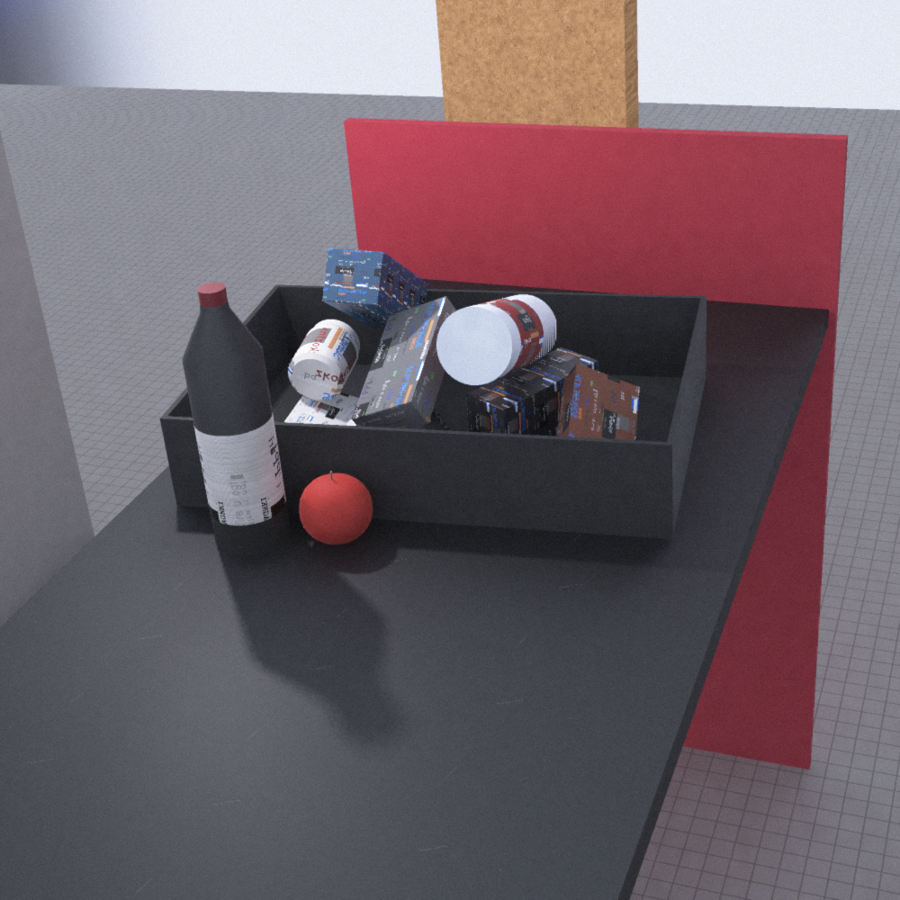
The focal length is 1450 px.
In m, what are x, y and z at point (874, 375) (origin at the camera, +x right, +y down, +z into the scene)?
(1.117, -0.196, 3.809)

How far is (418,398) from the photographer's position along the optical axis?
1675 millimetres

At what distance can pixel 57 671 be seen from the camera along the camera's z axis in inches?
58.45

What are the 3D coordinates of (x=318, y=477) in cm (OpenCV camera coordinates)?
(-15.1, 3.1, 165.2)

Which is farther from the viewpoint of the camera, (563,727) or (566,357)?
(566,357)

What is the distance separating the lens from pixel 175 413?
5.663ft

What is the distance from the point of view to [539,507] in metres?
1.63

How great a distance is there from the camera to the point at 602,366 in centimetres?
196.9

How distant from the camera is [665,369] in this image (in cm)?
194.8

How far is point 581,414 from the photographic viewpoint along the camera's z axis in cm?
167.8

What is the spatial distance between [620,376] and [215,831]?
36.70 inches

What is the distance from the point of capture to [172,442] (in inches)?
67.51

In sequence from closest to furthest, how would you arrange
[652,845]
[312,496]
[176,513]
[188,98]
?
1. [312,496]
2. [176,513]
3. [652,845]
4. [188,98]

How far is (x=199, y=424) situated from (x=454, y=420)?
1.364 feet

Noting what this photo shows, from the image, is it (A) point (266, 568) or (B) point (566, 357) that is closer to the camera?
(A) point (266, 568)

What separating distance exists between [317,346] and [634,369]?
0.44m

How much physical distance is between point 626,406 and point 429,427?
289mm
